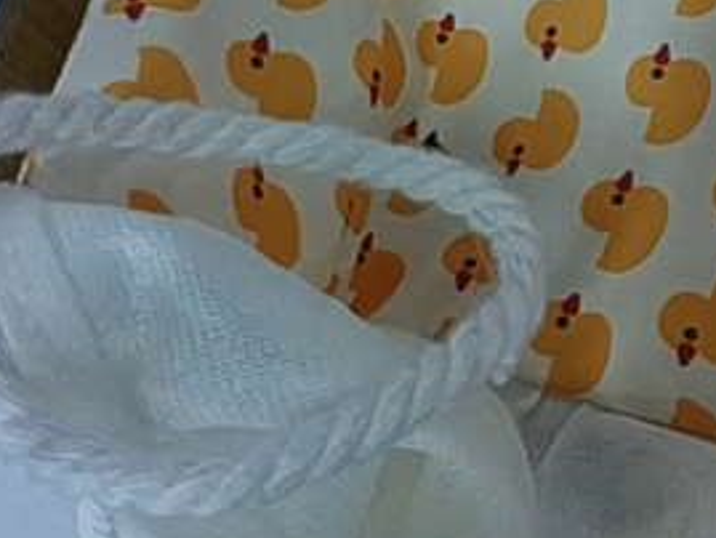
### Tell me the distance between pixel (467, 438) and pixel (99, 6).
a) 0.082m
b) 0.038m
c) 0.055m
a

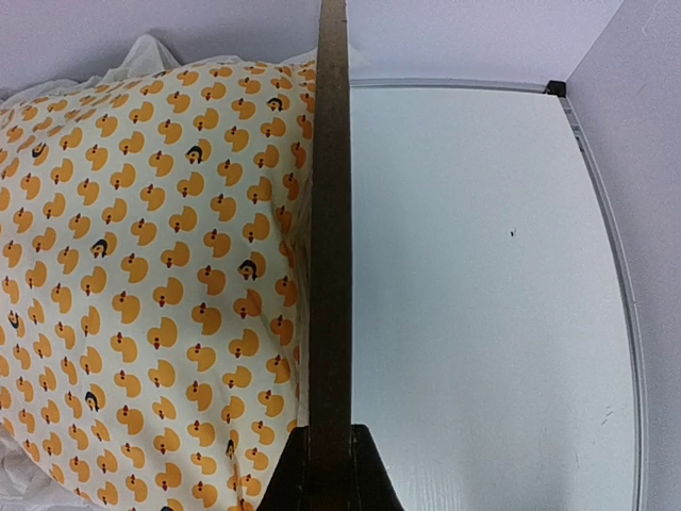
### Tell me the distance between pixel (384, 63) and pixel (415, 143).
a) 0.057m
b) 0.117m
b

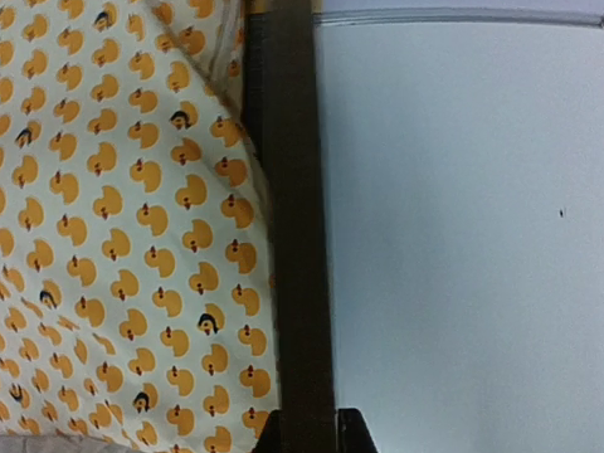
### Tell me the distance between pixel (54, 414) and pixel (424, 235).
a) 0.534m
b) 0.293m
b

